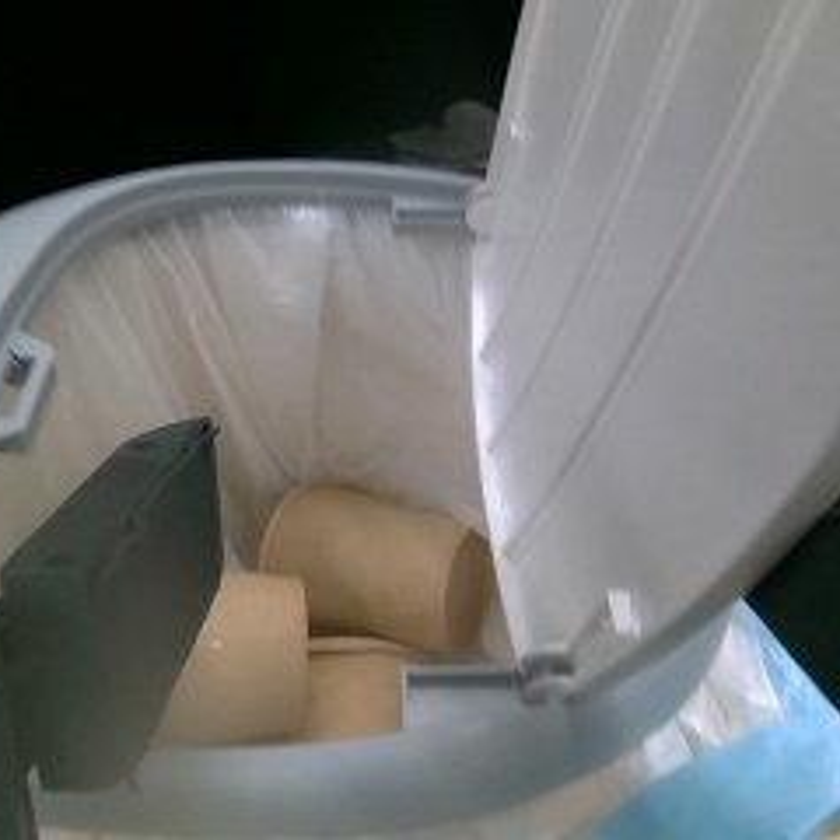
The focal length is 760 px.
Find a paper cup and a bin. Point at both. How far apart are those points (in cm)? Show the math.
Paper cup: at (390, 565), depth: about 30.2 cm
Bin: at (477, 390), depth: about 21.8 cm
Offset across the image: about 7.2 cm
Depth offset = 30.2 - 21.8 = 8.4 cm
Distance = sqrt(offset across the image^2 + depth offset^2) = sqrt(7.2^2 + 8.4^2) = 11.1 cm
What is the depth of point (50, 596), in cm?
6.6
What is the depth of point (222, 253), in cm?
25.4
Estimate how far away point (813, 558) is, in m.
0.081
